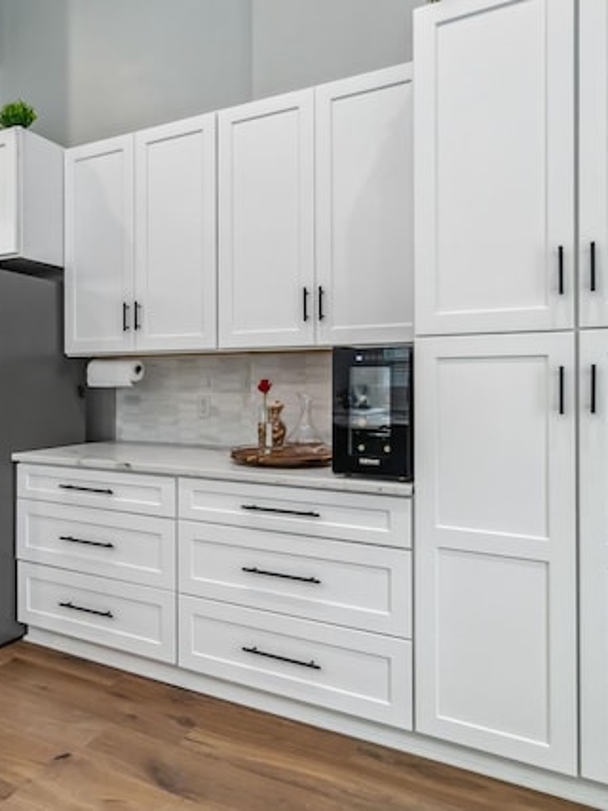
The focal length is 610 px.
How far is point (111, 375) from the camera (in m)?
3.072
